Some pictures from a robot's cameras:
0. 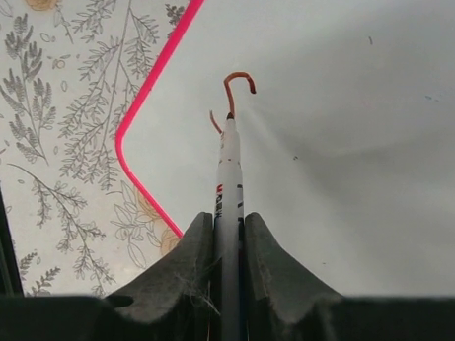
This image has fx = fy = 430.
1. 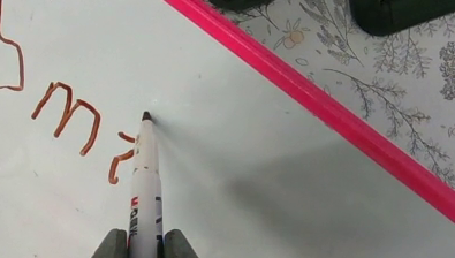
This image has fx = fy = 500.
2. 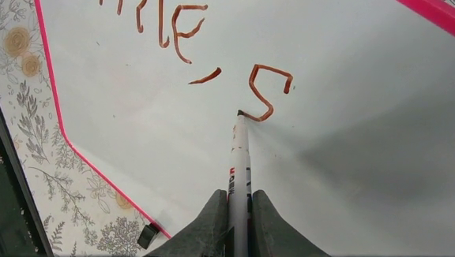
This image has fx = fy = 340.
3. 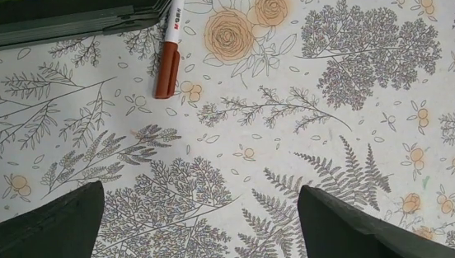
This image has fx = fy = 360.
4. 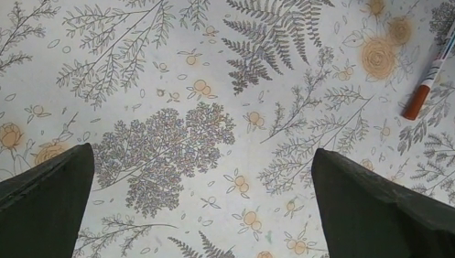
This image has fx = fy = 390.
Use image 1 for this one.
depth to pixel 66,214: 24 centimetres
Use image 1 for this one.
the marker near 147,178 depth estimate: 16 centimetres
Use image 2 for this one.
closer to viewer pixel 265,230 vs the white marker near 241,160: Pixel 265,230
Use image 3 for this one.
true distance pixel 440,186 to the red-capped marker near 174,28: 28 centimetres
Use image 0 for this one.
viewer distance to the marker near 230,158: 16 centimetres
